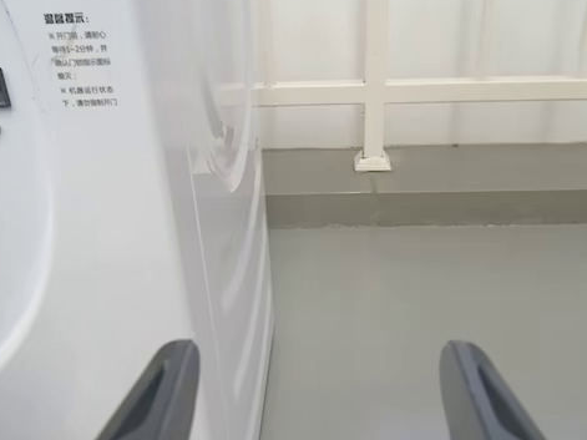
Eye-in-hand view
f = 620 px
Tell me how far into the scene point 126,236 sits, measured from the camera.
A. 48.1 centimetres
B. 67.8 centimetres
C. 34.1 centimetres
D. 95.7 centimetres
C.
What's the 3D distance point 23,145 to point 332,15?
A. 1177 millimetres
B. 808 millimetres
B.
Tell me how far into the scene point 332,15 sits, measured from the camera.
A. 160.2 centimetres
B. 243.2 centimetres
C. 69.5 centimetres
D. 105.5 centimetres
D.
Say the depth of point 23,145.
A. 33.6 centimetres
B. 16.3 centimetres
A.
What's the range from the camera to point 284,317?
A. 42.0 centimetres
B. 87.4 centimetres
B.
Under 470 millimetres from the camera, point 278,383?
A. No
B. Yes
A.
